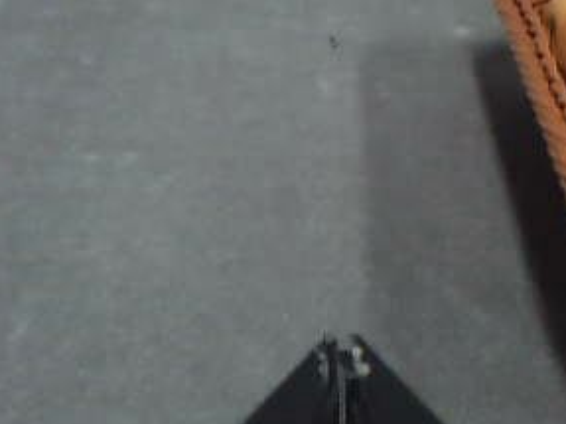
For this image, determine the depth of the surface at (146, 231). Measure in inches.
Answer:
14.0 in, roughly.
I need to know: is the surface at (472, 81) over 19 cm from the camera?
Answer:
yes
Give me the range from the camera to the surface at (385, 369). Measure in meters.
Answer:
0.119 m, roughly.
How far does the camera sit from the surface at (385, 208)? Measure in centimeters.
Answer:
It's about 36.5 cm away.
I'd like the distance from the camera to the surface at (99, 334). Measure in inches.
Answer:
I'd say 12.2 in.
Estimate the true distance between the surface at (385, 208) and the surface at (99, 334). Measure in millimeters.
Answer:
Roughly 125 mm in a straight line.
